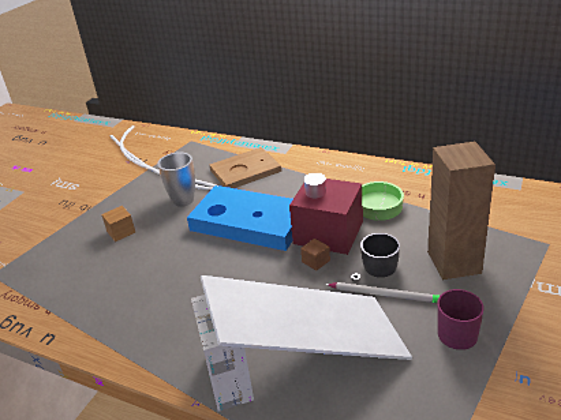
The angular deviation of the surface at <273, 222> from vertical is 90°.
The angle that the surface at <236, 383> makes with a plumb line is 0°.
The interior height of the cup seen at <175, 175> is 2.7 in.
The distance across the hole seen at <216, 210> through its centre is 1.1 in.
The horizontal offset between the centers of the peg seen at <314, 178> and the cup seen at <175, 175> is 8.9 in.
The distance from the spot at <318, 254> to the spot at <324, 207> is 2.3 in.
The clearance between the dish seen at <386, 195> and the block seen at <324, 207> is 0.4 in.
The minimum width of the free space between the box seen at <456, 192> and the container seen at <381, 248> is 1.6 in.
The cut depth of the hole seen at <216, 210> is 0.6 in.
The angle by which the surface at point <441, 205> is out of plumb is 0°.
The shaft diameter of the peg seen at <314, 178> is 1.1 in.
